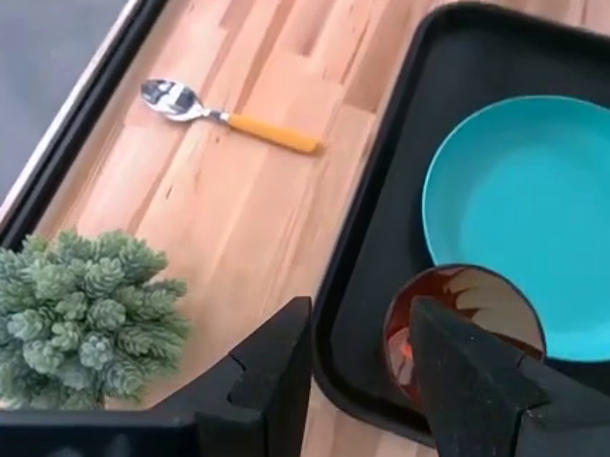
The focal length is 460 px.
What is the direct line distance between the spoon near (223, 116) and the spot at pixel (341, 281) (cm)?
21.4 cm
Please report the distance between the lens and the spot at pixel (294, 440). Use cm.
8.1 cm
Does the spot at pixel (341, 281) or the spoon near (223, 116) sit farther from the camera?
the spoon near (223, 116)
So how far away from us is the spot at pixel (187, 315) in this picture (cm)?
42.5 cm
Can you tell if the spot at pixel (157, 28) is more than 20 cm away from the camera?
yep
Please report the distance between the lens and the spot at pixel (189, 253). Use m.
0.445 m
